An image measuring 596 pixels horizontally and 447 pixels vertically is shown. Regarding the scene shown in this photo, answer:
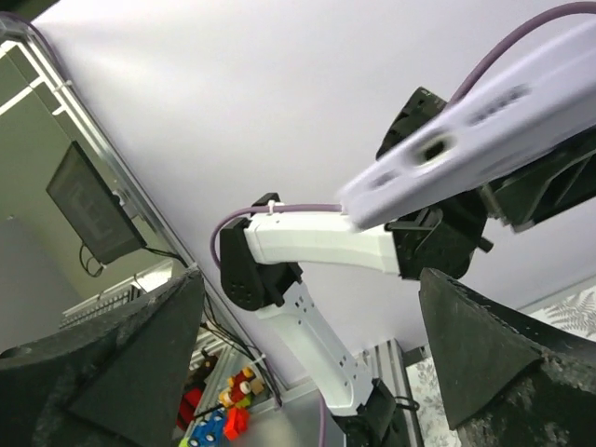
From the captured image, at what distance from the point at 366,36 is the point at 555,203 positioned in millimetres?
599

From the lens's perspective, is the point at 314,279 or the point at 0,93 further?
the point at 0,93

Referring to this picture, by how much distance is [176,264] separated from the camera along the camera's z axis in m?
0.86

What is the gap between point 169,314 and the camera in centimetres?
11.5

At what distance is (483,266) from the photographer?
816 millimetres

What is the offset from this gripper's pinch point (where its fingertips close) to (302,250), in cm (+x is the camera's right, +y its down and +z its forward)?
(0.0, 0.8, 28.2)

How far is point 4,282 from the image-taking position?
7.663ft

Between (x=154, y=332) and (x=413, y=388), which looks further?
(x=413, y=388)

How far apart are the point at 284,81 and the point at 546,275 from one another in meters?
0.65

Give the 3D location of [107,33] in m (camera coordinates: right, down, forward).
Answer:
(-0.353, -0.352, 0.758)

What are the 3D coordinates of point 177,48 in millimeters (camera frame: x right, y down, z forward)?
(-222, -322, 752)

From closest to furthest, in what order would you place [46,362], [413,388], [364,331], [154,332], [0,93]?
[46,362], [154,332], [413,388], [364,331], [0,93]

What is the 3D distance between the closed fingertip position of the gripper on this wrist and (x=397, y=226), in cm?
21.7

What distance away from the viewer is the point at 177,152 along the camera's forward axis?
813 mm

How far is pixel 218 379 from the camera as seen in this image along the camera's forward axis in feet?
3.94

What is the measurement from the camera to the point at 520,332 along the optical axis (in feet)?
0.27

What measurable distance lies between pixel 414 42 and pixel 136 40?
0.51 metres

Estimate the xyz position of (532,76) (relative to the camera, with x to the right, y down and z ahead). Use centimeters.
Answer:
(4.4, -2.8, 7.4)

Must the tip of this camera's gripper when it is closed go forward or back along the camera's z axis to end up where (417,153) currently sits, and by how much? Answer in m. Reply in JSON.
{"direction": "back", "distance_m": 0.058}

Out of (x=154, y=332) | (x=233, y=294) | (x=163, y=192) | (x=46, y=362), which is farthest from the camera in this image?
(x=163, y=192)

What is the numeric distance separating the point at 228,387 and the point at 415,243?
88.3cm

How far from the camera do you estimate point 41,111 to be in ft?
7.89

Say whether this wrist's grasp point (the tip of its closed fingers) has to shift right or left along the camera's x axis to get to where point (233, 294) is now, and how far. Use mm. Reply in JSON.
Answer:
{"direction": "left", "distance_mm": 86}

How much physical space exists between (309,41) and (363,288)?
1.636ft

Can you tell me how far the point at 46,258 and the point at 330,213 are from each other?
2.77 meters

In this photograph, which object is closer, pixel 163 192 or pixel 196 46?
pixel 196 46

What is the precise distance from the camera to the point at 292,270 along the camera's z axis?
52.1 cm
